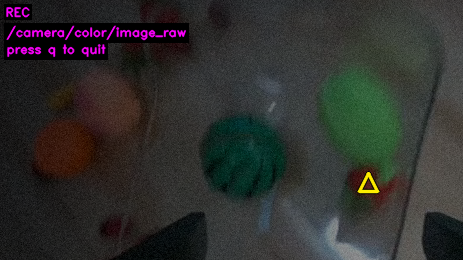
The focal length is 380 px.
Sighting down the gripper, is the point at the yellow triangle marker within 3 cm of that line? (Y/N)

N

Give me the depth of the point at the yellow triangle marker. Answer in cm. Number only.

25.1

